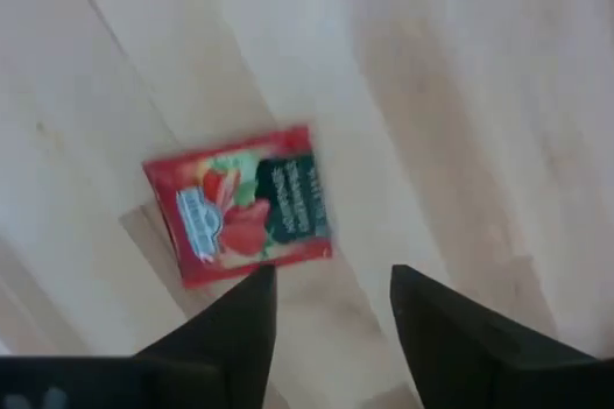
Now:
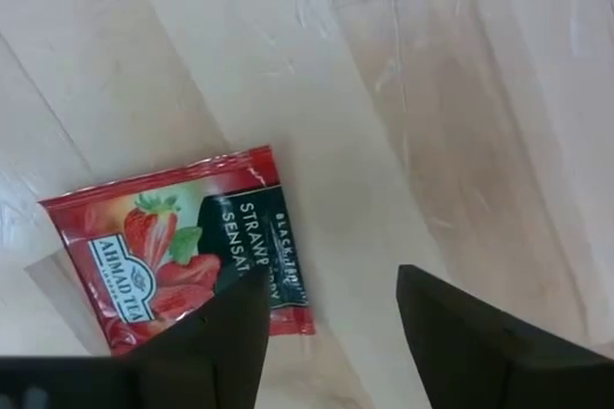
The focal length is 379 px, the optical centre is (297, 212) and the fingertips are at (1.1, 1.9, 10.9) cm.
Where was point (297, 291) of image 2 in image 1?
[321, 226]
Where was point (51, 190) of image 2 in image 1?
[147, 156]
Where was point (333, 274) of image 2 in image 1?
[346, 211]
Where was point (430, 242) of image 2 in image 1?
[409, 188]
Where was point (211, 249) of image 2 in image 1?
[264, 196]
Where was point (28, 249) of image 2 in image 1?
[124, 202]
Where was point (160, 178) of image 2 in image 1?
[228, 147]
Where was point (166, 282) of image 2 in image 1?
[230, 221]
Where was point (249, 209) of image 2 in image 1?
[291, 167]
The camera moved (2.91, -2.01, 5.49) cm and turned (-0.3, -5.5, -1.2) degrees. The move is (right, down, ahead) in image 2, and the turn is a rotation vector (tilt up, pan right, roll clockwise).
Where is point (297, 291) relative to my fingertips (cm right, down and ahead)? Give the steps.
Same point in image 1: (321, 226)
Lens distortion: small
Without the rotation = (321, 226) rotated by (0.3, 5.5, 1.2) degrees = (358, 225)
Parallax in y = 225 - 291 = -66 px
Pixels from centre = 225 - 212 = 13 px
Depth = (focal length * move down - pixels from centre * move ahead) / parallax = (379 * (-2.01) - 13 * 5.49) / (-66) = (-761.79 - 71.37) / (-66) = -833.16 / (-66) = 12.6 cm
Right of the camera = (x - centre x) * depth / focal length = (297 - 297) * 12.6 / 379 = 0.0 cm
Down from the camera = (y - centre y) * depth / focal length = (291 - 212) * 12.6 / 379 = 2.6 cm
From the fingertips = (right, down, depth) - fingertips = (0.0, 2.6, 12.6) - (1.1, 1.9, 10.9) = (-1.1, 0.7, 1.7) cm
Between the fingers? maybe
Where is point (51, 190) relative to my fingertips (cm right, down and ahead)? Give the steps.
Same point in image 1: (147, 156)
Lens distortion: small
Without the rotation = (147, 156) rotated by (0.3, 5.5, 1.2) degrees = (189, 153)
Parallax in x = 189 - 51 = 138 px
Pixels from centre = 189 - 297 = -108 px
Depth = (focal length * move right - pixels from centre * move ahead) / parallax = (379 * 2.91 - (-108) * 5.49) / 138 = (1102.89 - (-592.92)) / 138 = 1695.81 / 138 = 12.3 cm
Right of the camera = (x - centre x) * depth / focal length = (51 - 297) * 12.3 / 379 = -8.0 cm
Down from the camera = (y - centre y) * depth / focal length = (190 - 212) * 12.3 / 379 = -0.7 cm
From the fingertips = (right, down, depth) - fingertips = (-8.0, -0.7, 12.3) - (1.1, 1.9, 10.9) = (-9.1, -2.6, 1.4) cm
Between the fingers? no
